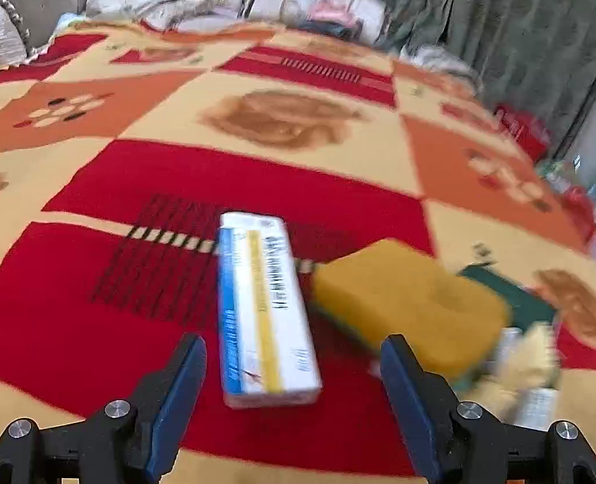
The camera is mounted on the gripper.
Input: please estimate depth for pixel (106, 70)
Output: 521 mm.
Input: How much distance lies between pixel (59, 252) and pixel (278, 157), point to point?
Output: 215 mm.
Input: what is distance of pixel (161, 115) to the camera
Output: 360 mm.
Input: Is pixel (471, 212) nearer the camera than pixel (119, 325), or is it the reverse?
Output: Pixel (119, 325).
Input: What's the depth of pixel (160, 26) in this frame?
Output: 1168 mm.
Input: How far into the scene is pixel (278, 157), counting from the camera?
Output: 336 mm.
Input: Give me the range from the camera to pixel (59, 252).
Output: 198 mm.
